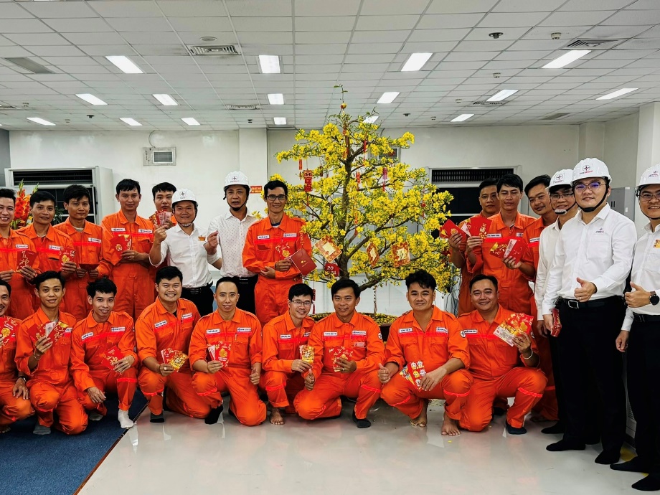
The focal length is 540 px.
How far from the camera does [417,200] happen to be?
4.18 metres

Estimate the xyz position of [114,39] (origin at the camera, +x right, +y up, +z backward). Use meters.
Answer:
(-2.37, 2.28, -5.67)

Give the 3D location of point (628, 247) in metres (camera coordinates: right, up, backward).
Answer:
(1.60, 0.00, -3.13)

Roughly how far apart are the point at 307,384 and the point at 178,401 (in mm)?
995

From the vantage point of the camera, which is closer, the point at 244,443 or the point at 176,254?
the point at 244,443

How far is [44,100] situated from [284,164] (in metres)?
5.70

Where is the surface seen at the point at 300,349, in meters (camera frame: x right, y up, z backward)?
(-0.21, -0.69, -3.66)

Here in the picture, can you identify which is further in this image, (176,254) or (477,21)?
(477,21)

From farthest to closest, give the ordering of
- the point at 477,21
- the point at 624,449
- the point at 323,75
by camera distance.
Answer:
the point at 323,75 > the point at 477,21 > the point at 624,449

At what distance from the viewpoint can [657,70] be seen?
315 inches

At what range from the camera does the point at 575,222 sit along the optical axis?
331 centimetres

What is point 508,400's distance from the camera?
426 centimetres

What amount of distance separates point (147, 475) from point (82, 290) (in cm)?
185

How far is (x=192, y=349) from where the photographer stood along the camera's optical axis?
145 inches

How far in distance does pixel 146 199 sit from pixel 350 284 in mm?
10007

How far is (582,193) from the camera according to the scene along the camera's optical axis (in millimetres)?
3179

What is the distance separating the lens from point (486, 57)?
7.00 metres

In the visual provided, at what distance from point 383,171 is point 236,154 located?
28.7 ft

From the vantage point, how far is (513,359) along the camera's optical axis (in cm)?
376

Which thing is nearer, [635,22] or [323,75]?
[635,22]

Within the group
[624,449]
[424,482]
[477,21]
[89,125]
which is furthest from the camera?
[89,125]

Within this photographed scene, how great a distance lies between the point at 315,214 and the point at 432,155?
911cm

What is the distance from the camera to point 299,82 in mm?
8095
